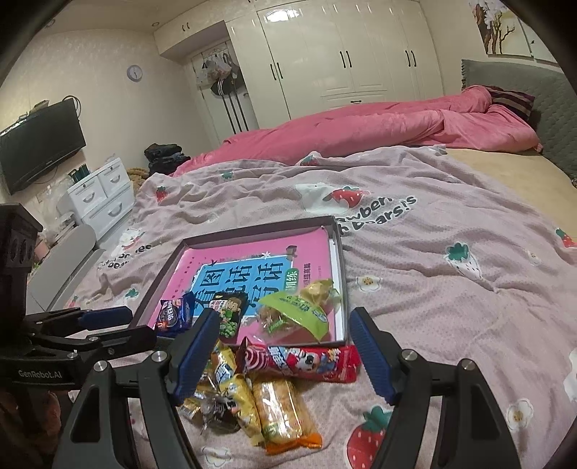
real distance the spot at pixel 255,125 to the spot at pixel 317,192: 310.3 cm
3D dist the spot at pixel 374,89 to the spot at pixel 282,355: 282.5 cm
the spot at pixel 199,354 → the red packet @ 299,360 length: 12.1 cm
